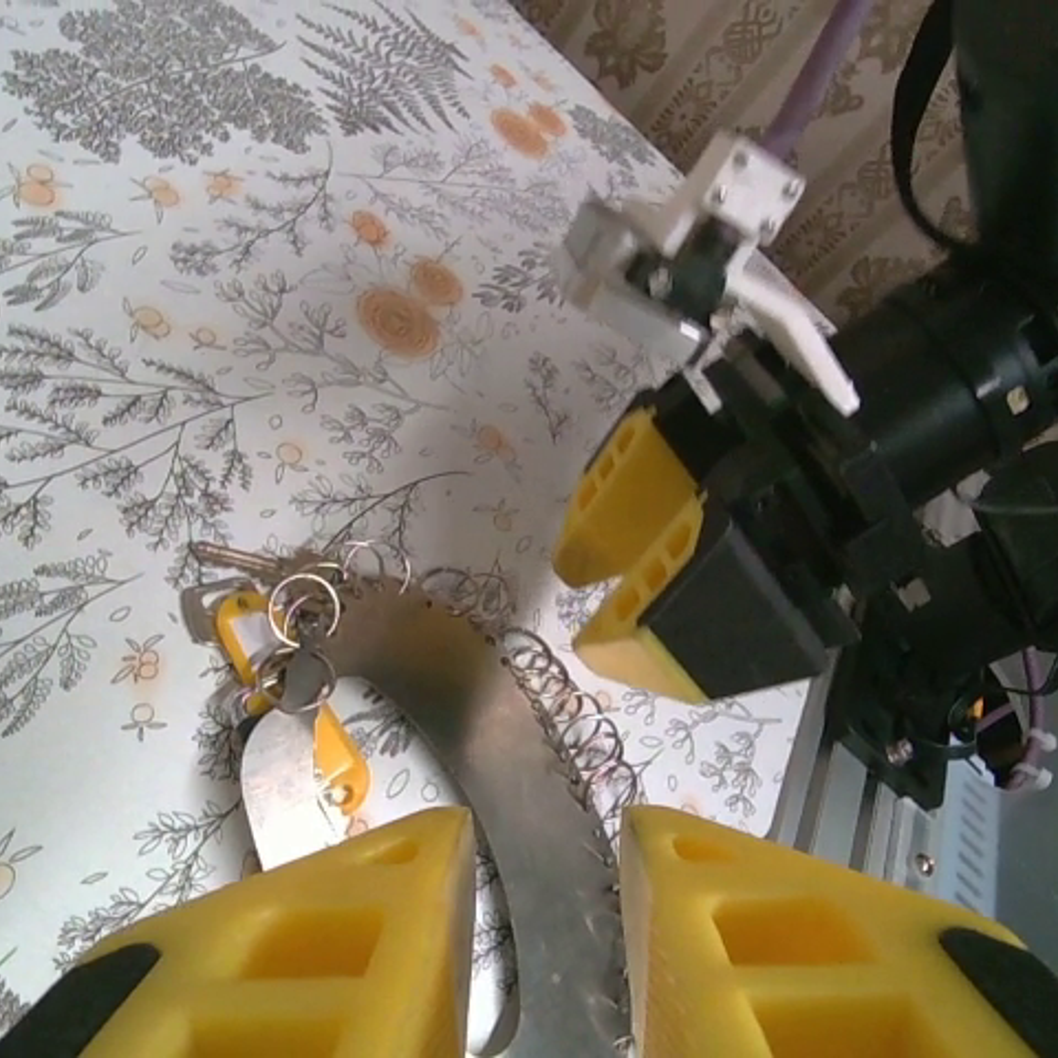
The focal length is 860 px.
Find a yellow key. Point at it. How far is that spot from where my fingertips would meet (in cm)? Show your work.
Where the fingertips would meet: at (548, 844), depth ≈ 9.4 cm
Yellow key: at (331, 757), depth ≈ 25.9 cm
Ahead = object depth - fingertip depth = 25.9 - 9.4 = 16.5 cm
Right of the fingertips ≈ -6.2 cm
Down from the fingertips ≈ 3.4 cm
Straight-line distance = √(ahead² + right² + down²) = √(16.5² + (-6.2)² + 3.4²) = 18.0 cm
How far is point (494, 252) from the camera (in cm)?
44.7
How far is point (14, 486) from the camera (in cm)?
25.0
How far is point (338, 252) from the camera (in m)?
0.38
